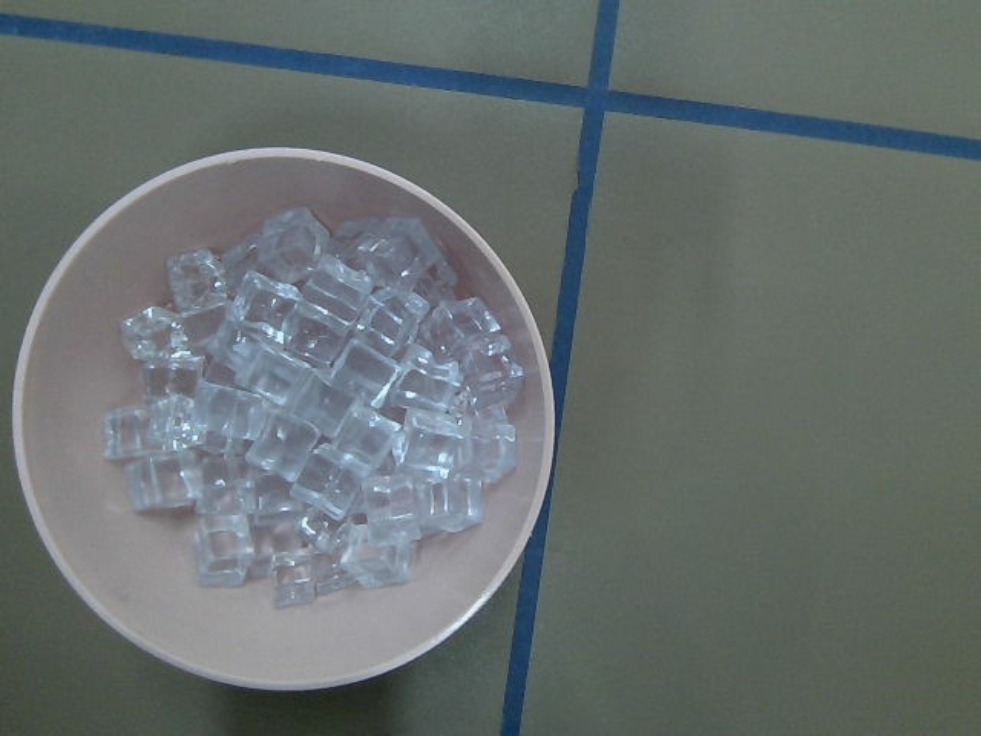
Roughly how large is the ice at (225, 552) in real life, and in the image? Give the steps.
Real size ≈ 3.1 cm
Edges: (225, 515), (225, 586)
Size in pixels = 586 − 515 = 71 px
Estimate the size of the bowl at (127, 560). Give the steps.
Real size ≈ 19.9 cm
Edges: (283, 149), (283, 689)
Size in pixels = 689 − 149 = 540 px
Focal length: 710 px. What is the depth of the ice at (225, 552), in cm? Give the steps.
Distance from the camera = focal length × real size ÷ size in pixels = 710 × 3.1 ÷ 71 = 31.0 cm
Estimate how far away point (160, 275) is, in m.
0.307
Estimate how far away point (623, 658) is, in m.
0.364
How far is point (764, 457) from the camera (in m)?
0.359
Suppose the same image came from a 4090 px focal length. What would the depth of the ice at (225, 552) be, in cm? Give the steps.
Distance from the camera = focal length × real size ÷ size in pixels = 4090 × 3.1 ÷ 71 = 178.6 cm
